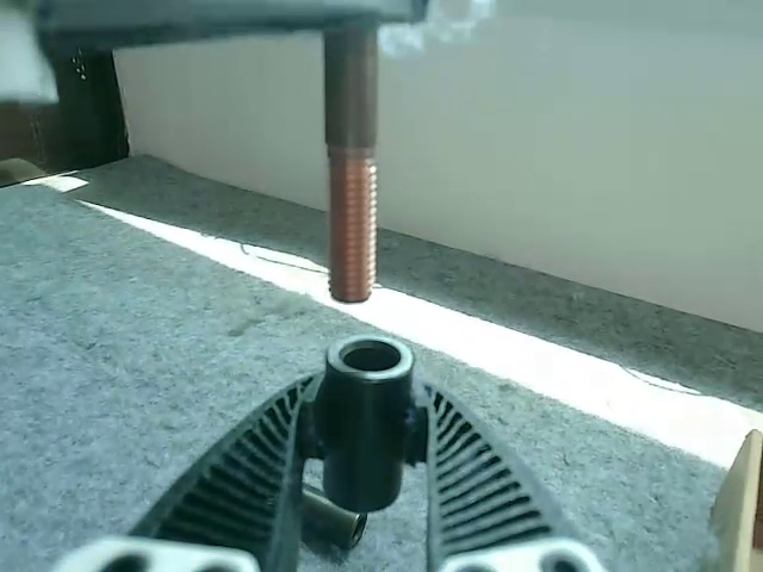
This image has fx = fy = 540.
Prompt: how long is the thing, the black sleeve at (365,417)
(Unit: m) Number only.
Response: 0.038

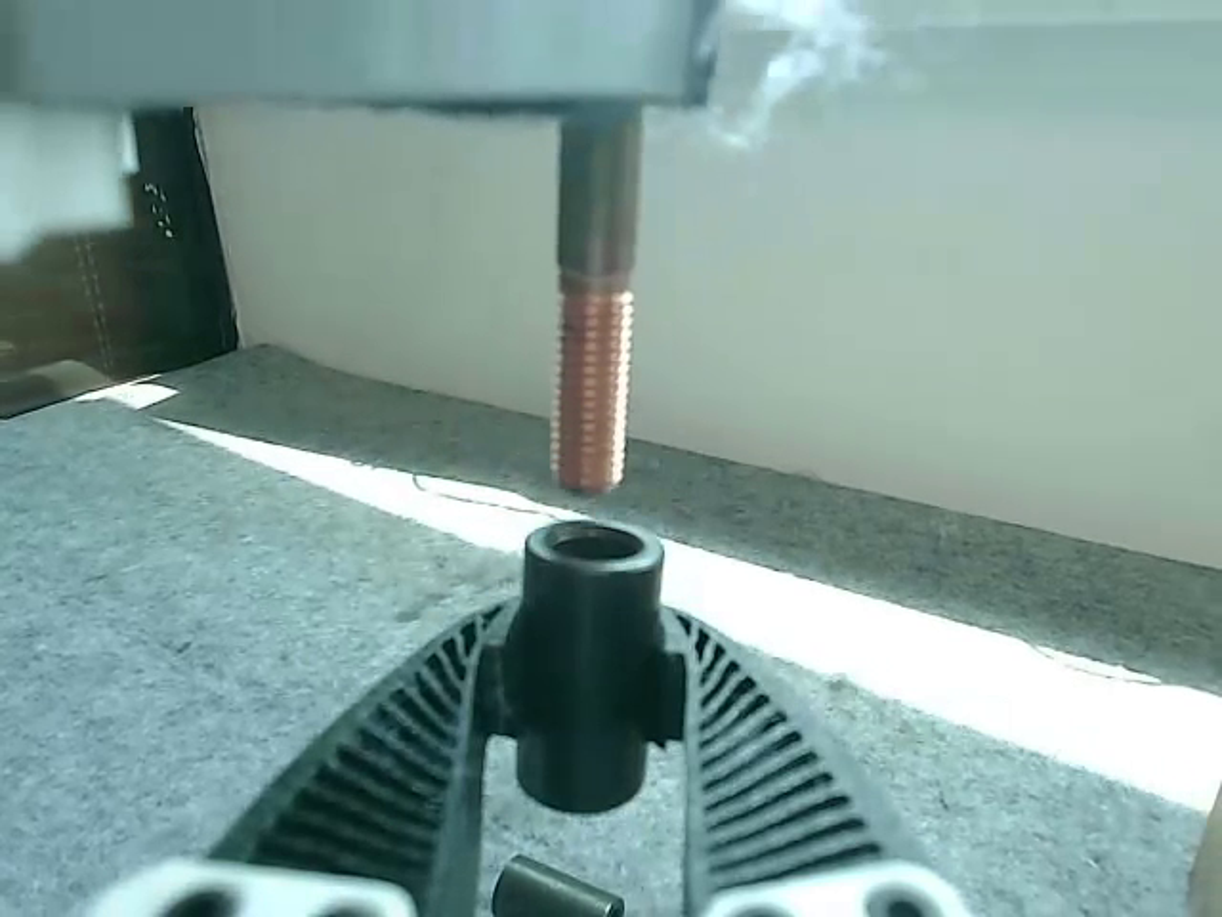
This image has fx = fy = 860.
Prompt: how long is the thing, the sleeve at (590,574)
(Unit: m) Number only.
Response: 0.040

